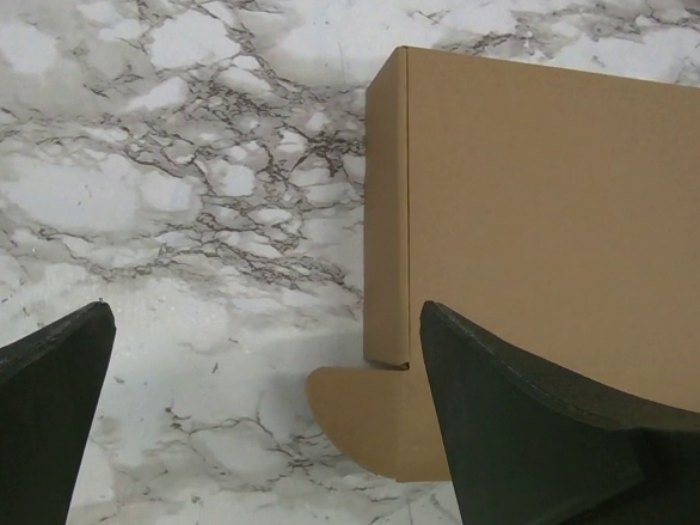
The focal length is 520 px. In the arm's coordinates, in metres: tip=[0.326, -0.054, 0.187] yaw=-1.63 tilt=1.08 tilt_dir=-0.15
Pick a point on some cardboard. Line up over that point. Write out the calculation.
Cardboard: pixel (571, 199)
Where the gripper would land: (226, 333)
Gap right in the picture ≈ 0.195 m
Gap up in the picture ≈ 0.077 m
Picture right, in the arm's axes = (cos(yaw), sin(yaw)) = (cos(-1.63), sin(-1.63)) = (-0.059, -0.998)
Picture up, in the arm's axes = (-sin(yaw), cos(yaw)) = (0.998, -0.059)
Move = gap right · picture right + gap up · picture up = 0.195 · (-0.059, -0.998) + 0.077 · (0.998, -0.059) = (0.065, -0.199) m
Target = tip + move = (0.326, -0.054) + (0.065, -0.199) = (0.391, -0.253) m
Length of the move = √(0.065² + (-0.199)²) = 0.209 m
Lined up to begin with (within 0.02 m)? 0.209 ≥ 0.02, so no
